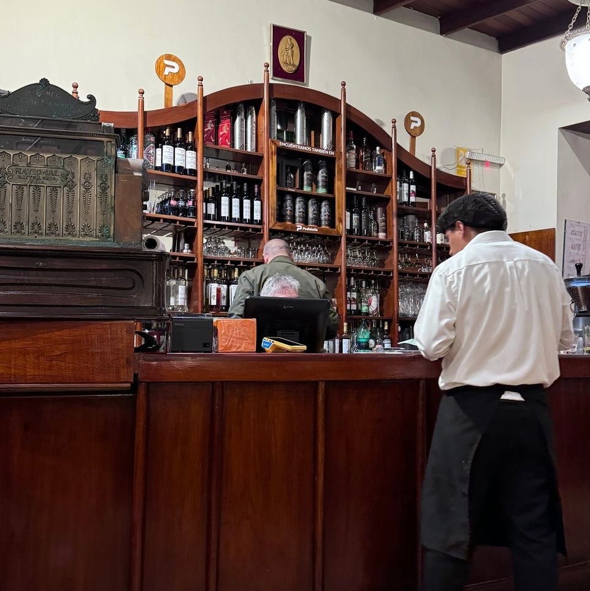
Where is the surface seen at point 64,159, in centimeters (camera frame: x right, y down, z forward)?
(-71, -42, 219)

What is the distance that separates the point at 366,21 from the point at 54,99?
4.70 metres

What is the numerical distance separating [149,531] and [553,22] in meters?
6.27

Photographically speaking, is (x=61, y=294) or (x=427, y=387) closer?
(x=61, y=294)

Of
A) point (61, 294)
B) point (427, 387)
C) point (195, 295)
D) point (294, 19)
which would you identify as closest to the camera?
point (61, 294)

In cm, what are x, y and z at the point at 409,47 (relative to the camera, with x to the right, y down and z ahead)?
(108, -235, 659)

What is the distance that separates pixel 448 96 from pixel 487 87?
59 centimetres

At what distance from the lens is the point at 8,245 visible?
2.09m

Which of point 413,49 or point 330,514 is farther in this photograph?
point 413,49

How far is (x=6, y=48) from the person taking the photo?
4.76 meters

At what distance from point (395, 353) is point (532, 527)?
0.80m

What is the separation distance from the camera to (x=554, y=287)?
2.23 meters

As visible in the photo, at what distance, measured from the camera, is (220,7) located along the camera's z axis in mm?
5594

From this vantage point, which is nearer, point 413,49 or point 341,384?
point 341,384

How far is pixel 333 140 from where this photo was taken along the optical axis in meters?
5.65

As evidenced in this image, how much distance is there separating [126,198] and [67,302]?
1.21 ft

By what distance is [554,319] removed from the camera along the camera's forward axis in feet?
7.37

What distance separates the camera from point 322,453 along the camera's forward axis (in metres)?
2.43

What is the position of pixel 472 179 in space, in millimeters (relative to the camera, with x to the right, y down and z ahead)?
(1746, -1139, 6815)

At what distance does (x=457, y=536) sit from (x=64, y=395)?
1.30 m

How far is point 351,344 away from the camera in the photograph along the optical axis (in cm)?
546

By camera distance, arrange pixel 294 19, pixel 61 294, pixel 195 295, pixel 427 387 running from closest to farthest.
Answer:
pixel 61 294, pixel 427 387, pixel 195 295, pixel 294 19

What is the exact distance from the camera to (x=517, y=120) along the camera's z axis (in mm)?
7013
